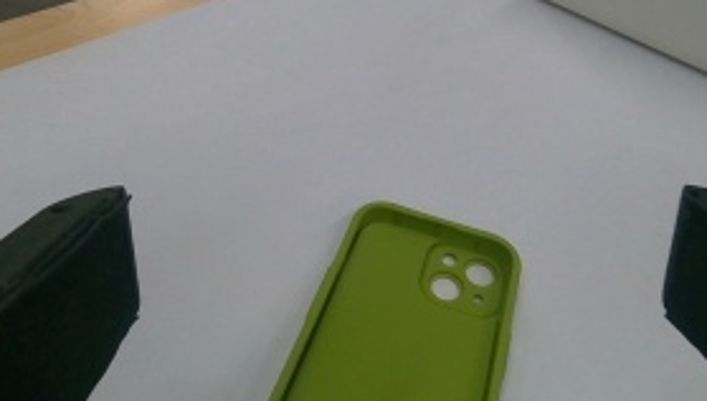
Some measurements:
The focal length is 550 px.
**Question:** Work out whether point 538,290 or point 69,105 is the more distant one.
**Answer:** point 69,105

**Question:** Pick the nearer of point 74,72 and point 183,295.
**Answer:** point 183,295

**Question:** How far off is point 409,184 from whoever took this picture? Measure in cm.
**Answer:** 28.1

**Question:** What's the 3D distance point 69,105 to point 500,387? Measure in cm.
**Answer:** 26.2

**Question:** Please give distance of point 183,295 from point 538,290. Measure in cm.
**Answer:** 15.1

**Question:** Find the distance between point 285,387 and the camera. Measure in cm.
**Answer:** 19.6

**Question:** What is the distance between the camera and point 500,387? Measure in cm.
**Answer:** 20.4

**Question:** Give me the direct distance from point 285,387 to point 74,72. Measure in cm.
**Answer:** 23.9

